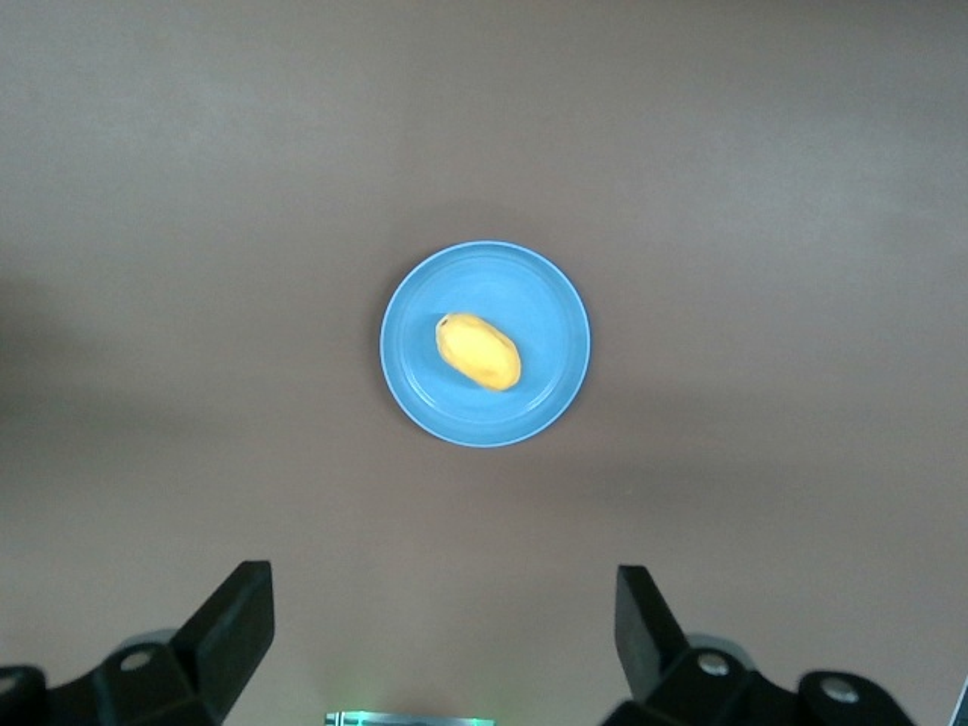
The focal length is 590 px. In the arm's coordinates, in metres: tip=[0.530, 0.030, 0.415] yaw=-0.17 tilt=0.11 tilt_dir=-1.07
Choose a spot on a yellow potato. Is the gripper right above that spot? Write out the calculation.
Yellow potato: pixel (472, 347)
Where the gripper would land: (443, 351)
Offset right in the picture ≈ 0.026 m
Offset up in the picture ≈ 0.004 m
Picture right, in the arm's axes = (cos(yaw), sin(yaw)) = (cos(-0.17), sin(-0.17)) = (0.986, -0.169)
Picture up, in the arm's axes = (-sin(yaw), cos(yaw)) = (0.169, 0.986)
Move = offset right × picture right + offset up × picture up = 0.026 × (0.986, -0.169) + 0.004 × (0.169, 0.986) = (0.026, 0.000) m
Target = tip + move = (0.530, 0.030) + (0.026, 0.000) = (0.556, 0.030) m
Distance to move = √(0.026² + 0.000²) = 0.026 m
Lined up (within 0.02 m)? 0.026 ≥ 0.02, so no
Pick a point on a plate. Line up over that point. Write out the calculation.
Plate: pixel (495, 280)
Where the gripper would land: (443, 351)
Offset right in the picture ≈ 0.051 m
Offset up in the picture ≈ 0.059 m
Picture right, in the arm's axes = (cos(yaw), sin(yaw)) = (cos(-0.17), sin(-0.17)) = (0.986, -0.169)
Picture up, in the arm's axes = (-sin(yaw), cos(yaw)) = (0.169, 0.986)
Move = offset right × picture right + offset up × picture up = 0.051 × (0.986, -0.169) + 0.059 × (0.169, 0.986) = (0.060, 0.050) m
Target = tip + move = (0.530, 0.030) + (0.060, 0.050) = (0.590, 0.080) m
Distance to move = √(0.060² + 0.050²) = 0.078 m
Lined up before the move (within 0.02 m)? 0.078 ≥ 0.02, so no
